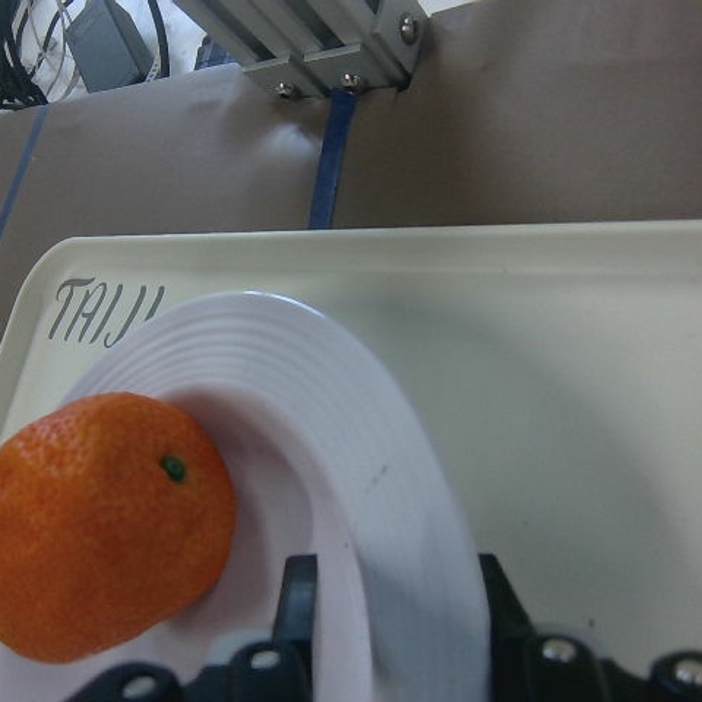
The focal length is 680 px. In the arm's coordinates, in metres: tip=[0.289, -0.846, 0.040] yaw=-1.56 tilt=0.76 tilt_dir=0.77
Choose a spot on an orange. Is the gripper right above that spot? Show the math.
Orange: at (100, 522)
Going straight down, the gripper lands at: (390, 600)
Gap right in the picture ≈ -0.063 m
Gap up in the picture ≈ 0.021 m
Picture right, in the arm's axes = (cos(yaw), sin(yaw)) = (cos(-1.56), sin(-1.56)) = (0.011, -1.000)
Picture up, in the arm's axes = (-sin(yaw), cos(yaw)) = (1.000, 0.011)
Move = gap right * picture right + gap up * picture up = -0.063 * (0.011, -1.000) + 0.021 * (1.000, 0.011) = (0.020, 0.063) m
Goal = tip + move = (0.289, -0.846) + (0.020, 0.063) = (0.309, -0.783) m
Distance to move = sqrt(0.020^2 + 0.063^2) = 0.066 m
Lined up (within 0.02 m)? 0.066 >= 0.02, so no
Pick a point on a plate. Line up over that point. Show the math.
Plate: at (338, 474)
Going straight down, the gripper lands at: (390, 600)
Gap right in the picture ≈ 0.001 m
Gap up in the picture ≈ 0.026 m
Picture right, in the arm's axes = (cos(yaw), sin(yaw)) = (cos(-1.56), sin(-1.56)) = (0.011, -1.000)
Picture up, in the arm's axes = (-sin(yaw), cos(yaw)) = (1.000, 0.011)
Move = gap right * picture right + gap up * picture up = 0.001 * (0.011, -1.000) + 0.026 * (1.000, 0.011) = (0.026, -0.001) m
Goal = tip + move = (0.289, -0.846) + (0.026, -0.001) = (0.315, -0.847) m
Distance to move = sqrt(0.026^2 + (-0.001)^2) = 0.026 m
Lined up already (within 0.02 m)? 0.026 >= 0.02, so no
